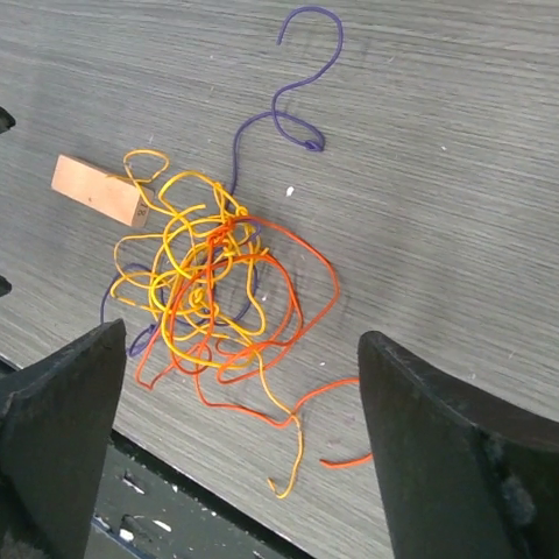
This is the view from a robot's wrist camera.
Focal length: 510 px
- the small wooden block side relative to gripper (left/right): Left.
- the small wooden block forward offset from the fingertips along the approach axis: 18cm.
